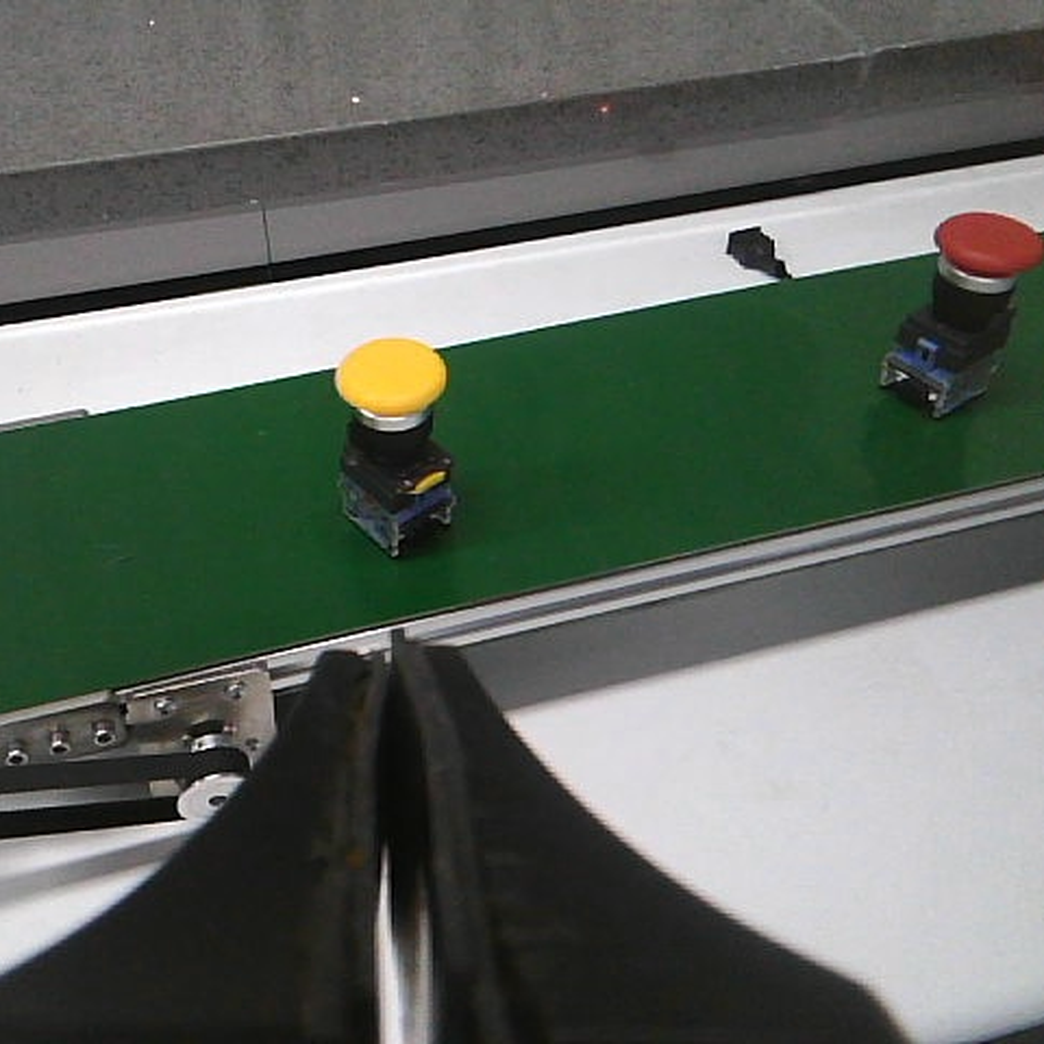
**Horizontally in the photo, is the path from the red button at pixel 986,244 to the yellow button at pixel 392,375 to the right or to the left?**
Left.

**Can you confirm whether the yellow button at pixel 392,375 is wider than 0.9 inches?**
Yep.

